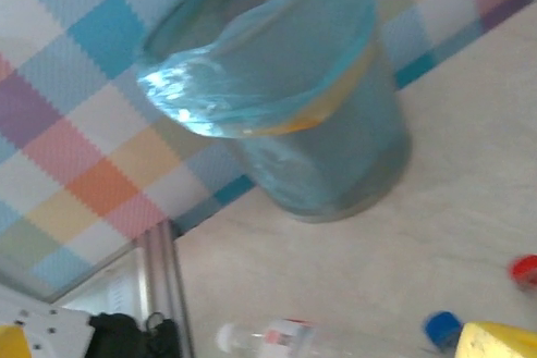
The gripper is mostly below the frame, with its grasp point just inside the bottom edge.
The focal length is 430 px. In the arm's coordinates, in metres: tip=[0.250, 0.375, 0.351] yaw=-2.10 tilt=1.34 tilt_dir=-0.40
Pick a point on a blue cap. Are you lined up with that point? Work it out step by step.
Blue cap: at (442, 328)
Where the gripper would land if it went straight down: below the image
Error right in the image ≈ 0.032 m
Error up in the image ≈ 0.146 m
Image right, in the arm's axes = (cos(yaw), sin(yaw)) = (cos(-2.10), sin(-2.10)) = (-0.505, -0.863)
Image up, in the arm's axes = (-sin(yaw), cos(yaw)) = (0.863, -0.505)
Move = error right · image right + error up · image up = 0.032 · (-0.505, -0.863) + 0.146 · (0.863, -0.505) = (0.110, -0.101) m
Goal = tip + move = (0.250, 0.375) + (0.110, -0.101) = (0.360, 0.274) m
Distance to move = √(0.110² + (-0.101)²) = 0.149 m
Lined up (within 0.02 m)? 0.149 ≥ 0.02, so no
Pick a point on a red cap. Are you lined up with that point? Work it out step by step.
Red cap: at (529, 271)
Where the gripper would land if it went straight down: below the image
Error right in the image ≈ 0.112 m
Error up in the image ≈ 0.167 m
Image right, in the arm's axes = (cos(yaw), sin(yaw)) = (cos(-2.10), sin(-2.10)) = (-0.505, -0.863)
Image up, in the arm's axes = (-sin(yaw), cos(yaw)) = (0.863, -0.505)
Move = error right · image right + error up · image up = 0.112 · (-0.505, -0.863) + 0.167 · (0.863, -0.505) = (0.088, -0.181) m
Goal = tip + move = (0.250, 0.375) + (0.088, -0.181) = (0.338, 0.194) m
Distance to move = √(0.088² + (-0.181)²) = 0.201 m
Lined up (within 0.02 m)? 0.201 ≥ 0.02, so no
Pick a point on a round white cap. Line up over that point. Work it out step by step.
Round white cap: at (224, 335)
Where the gripper would land if it went straight down: below the image
Error right in the image ≈ -0.182 m
Error up in the image ≈ 0.197 m
Image right, in the arm's axes = (cos(yaw), sin(yaw)) = (cos(-2.10), sin(-2.10)) = (-0.505, -0.863)
Image up, in the arm's axes = (-sin(yaw), cos(yaw)) = (0.863, -0.505)
Move = error right · image right + error up · image up = -0.182 · (-0.505, -0.863) + 0.197 · (0.863, -0.505) = (0.262, 0.058) m
Goal = tip + move = (0.250, 0.375) + (0.262, 0.058) = (0.512, 0.433) m
Distance to move = √(0.262² + 0.058²) = 0.268 m
Lined up already (within 0.02 m)? 0.268 ≥ 0.02, so no
